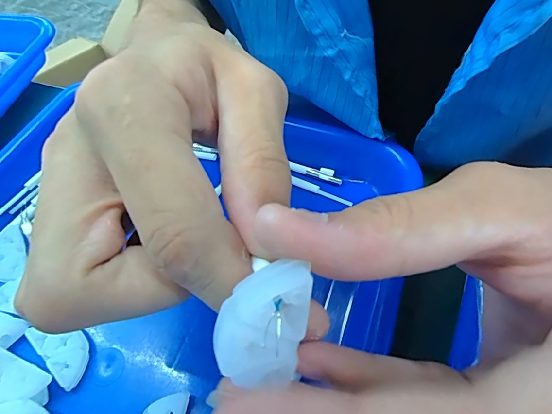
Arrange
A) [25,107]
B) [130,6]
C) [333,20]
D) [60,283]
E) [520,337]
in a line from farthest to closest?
[130,6] → [25,107] → [333,20] → [520,337] → [60,283]

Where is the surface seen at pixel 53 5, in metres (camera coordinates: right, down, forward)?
(-1.000, -0.905, 1.700)

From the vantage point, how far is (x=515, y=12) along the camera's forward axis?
5.02 inches

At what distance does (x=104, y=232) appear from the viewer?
0.323 feet

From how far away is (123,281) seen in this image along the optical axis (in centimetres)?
9.3

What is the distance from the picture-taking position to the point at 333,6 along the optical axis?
163 mm

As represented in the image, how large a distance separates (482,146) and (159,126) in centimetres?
17.2

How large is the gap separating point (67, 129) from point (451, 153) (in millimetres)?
193

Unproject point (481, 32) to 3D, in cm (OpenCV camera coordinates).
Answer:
(8.2, -6.9, 14.9)

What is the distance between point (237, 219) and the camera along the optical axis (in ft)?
0.31

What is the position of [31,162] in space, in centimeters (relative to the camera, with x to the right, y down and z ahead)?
(-15.7, -2.9, 24.3)

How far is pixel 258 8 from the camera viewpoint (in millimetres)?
191

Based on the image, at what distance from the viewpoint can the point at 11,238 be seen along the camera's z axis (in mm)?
224

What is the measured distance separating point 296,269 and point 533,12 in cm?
12.0

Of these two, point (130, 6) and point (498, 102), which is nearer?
point (498, 102)

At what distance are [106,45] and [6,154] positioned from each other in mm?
932

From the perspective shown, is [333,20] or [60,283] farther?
[333,20]

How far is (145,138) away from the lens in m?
0.09

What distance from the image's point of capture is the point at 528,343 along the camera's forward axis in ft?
0.36

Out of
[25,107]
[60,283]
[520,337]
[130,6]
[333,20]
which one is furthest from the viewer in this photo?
[130,6]

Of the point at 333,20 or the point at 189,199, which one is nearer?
the point at 189,199

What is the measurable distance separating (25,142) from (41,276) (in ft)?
0.65
